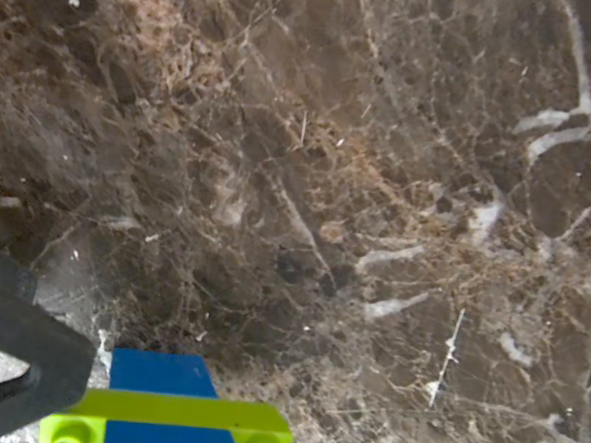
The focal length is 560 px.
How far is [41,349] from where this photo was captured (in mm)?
110

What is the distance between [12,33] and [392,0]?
123 mm

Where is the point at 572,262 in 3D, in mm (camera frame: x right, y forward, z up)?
(94, 230, -15)

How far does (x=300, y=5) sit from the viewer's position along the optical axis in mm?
193

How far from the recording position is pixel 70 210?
0.17 metres

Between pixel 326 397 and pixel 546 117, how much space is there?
4.60 inches

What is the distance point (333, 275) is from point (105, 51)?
104 millimetres

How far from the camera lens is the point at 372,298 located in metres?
0.21

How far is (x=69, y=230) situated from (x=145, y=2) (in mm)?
72

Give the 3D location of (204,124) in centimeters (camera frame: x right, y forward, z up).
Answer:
(-3.1, 18.6, 3.0)

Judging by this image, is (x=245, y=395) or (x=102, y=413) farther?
(x=245, y=395)

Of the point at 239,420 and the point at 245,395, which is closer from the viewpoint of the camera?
the point at 239,420

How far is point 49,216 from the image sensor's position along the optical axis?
6.78 inches

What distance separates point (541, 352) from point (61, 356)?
0.18 m

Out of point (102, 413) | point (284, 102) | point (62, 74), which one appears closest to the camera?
point (102, 413)

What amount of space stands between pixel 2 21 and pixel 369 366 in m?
0.17

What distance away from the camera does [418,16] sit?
205 mm

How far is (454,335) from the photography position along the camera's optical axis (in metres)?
0.22

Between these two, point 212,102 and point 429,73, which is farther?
point 429,73

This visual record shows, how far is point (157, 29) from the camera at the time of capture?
179mm

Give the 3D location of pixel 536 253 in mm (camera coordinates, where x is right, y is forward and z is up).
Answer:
(81, 225, -12)

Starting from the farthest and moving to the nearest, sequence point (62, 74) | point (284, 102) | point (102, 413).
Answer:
point (284, 102) > point (62, 74) > point (102, 413)

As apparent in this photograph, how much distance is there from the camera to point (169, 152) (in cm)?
18.3
